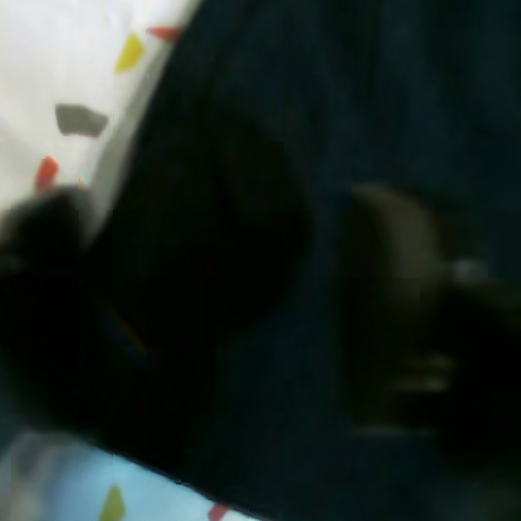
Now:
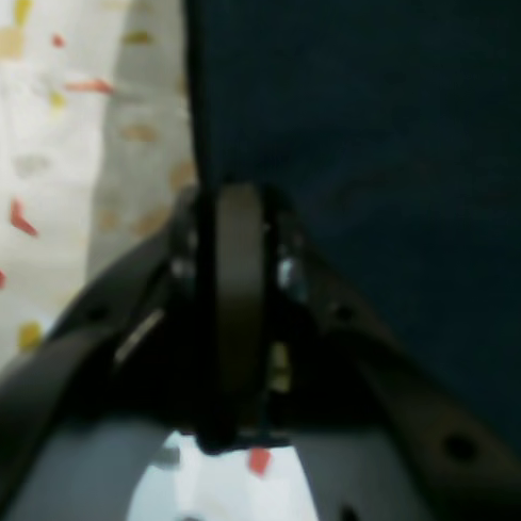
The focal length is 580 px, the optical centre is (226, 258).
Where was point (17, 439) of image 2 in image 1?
on the gripper
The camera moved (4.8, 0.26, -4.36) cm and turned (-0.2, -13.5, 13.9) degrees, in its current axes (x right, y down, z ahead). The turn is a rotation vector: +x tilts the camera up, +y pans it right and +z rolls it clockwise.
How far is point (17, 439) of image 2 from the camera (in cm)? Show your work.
Same point in image 1: it moves with the camera, so can't triangulate
Depth: about 6.3 cm
